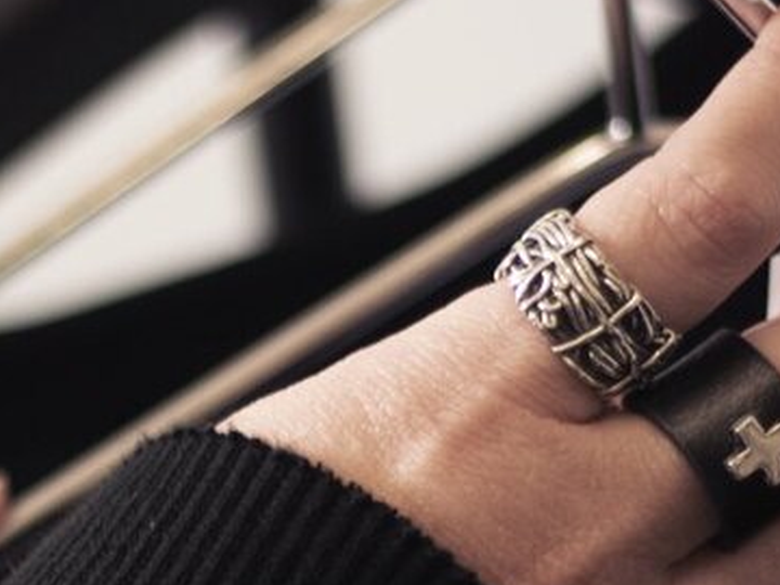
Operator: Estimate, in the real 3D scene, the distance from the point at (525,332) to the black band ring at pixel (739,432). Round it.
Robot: 1 inch.
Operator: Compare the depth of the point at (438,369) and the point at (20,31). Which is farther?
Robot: The point at (20,31).
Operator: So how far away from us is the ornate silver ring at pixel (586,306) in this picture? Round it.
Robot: 13 inches.
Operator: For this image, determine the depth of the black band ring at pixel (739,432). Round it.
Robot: 13 inches.
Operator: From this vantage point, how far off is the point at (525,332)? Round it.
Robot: 13 inches.
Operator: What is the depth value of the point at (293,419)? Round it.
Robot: 14 inches.
